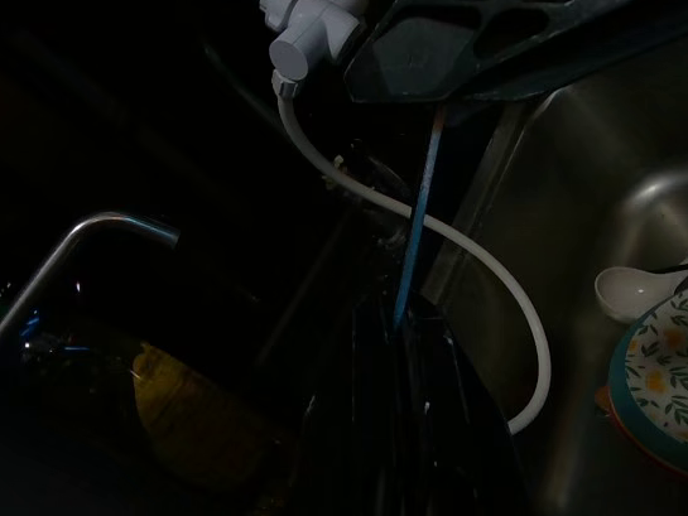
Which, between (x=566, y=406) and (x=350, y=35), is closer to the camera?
(x=350, y=35)

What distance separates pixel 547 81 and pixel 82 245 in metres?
0.219

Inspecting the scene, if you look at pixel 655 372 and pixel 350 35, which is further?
pixel 655 372

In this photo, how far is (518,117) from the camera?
1.893 feet

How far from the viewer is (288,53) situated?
30.0 cm

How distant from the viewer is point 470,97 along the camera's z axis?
3.34 inches

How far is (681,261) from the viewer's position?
0.541 meters

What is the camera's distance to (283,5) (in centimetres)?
30.0

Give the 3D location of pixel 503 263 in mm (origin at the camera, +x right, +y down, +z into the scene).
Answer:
(163, 5, 517)

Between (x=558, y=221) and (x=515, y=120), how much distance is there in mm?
126

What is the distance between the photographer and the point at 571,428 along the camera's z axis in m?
0.488

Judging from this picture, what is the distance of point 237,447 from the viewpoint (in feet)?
1.350

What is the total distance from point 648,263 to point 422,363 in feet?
1.912

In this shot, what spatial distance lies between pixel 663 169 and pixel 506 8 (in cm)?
61.7

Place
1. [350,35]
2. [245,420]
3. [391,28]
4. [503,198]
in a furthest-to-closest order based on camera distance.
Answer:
[503,198] → [245,420] → [350,35] → [391,28]

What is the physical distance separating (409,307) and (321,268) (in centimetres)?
44.6

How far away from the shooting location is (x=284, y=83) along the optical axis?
32.0 cm

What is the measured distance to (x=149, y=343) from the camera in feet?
1.299

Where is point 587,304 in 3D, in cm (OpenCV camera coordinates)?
(26.6, 5.1, 54.7)

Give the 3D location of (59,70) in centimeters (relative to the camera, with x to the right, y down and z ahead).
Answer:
(-24.1, -16.0, 42.4)

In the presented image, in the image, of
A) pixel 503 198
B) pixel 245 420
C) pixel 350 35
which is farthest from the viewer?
pixel 503 198

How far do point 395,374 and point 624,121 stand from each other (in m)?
0.594
